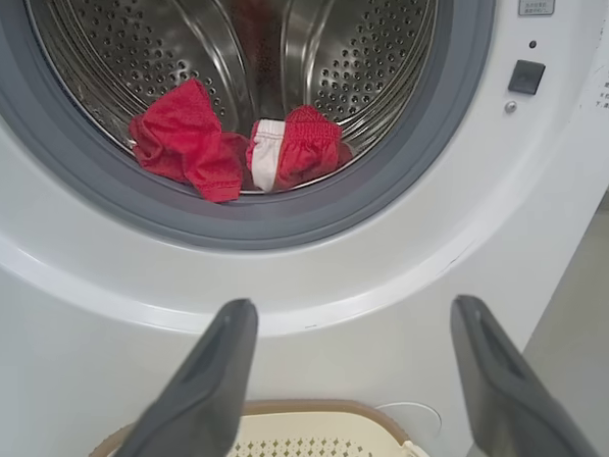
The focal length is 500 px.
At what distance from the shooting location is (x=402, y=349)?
44.7cm

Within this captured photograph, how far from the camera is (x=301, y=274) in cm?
41.7

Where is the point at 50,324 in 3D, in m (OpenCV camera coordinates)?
(-0.201, 0.078, 0.405)

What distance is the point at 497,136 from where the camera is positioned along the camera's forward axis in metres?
0.362

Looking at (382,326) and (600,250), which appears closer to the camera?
(382,326)

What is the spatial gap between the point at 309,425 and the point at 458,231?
24.1 cm

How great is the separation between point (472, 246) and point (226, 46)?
428 mm

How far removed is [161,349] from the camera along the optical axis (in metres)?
0.426

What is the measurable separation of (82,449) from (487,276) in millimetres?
425

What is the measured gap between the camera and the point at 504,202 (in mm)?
379

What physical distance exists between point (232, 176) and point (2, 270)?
18.8cm

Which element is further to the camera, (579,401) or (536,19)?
(579,401)

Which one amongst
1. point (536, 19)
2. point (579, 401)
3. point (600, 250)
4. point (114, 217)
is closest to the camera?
point (536, 19)

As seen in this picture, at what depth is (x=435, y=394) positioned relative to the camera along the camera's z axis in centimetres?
48.5

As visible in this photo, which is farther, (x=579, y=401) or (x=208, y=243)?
(x=579, y=401)

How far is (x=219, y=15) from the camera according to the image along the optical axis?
64.0 centimetres

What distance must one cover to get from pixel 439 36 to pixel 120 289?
0.308 metres

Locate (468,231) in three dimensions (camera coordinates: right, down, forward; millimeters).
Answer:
(134, 3, 394)

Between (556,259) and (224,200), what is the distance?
0.955ft

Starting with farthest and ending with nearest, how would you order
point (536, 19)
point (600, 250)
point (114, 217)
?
point (600, 250), point (114, 217), point (536, 19)

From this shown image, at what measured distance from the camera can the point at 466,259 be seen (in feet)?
1.299

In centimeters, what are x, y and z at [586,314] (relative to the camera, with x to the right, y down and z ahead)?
(53.9, 16.5, 88.6)

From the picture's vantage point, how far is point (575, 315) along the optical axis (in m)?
0.877
